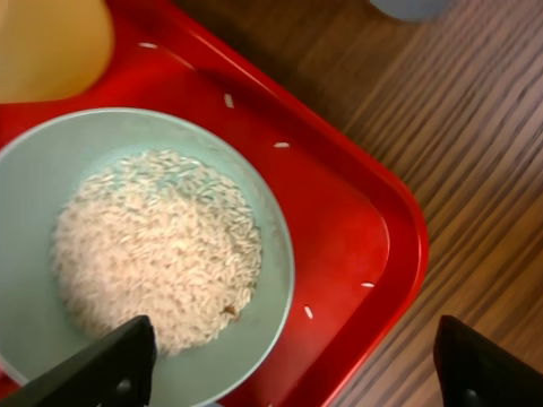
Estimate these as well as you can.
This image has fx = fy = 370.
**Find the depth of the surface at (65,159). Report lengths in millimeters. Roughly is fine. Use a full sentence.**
The surface at (65,159) is at a depth of 154 millimeters.

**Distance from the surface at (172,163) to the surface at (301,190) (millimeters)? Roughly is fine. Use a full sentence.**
The straight-line distance between the surface at (301,190) and the surface at (172,163) is 61 millimeters.

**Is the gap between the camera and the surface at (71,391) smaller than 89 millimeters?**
Yep

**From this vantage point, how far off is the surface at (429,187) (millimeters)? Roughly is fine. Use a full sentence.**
The surface at (429,187) sits 182 millimeters from the camera.

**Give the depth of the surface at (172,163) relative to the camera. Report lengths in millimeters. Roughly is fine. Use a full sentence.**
By my estimate, the surface at (172,163) is 168 millimeters from the camera.

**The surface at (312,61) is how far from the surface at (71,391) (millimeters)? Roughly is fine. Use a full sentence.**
The direct distance between the surface at (71,391) and the surface at (312,61) works out to 155 millimeters.

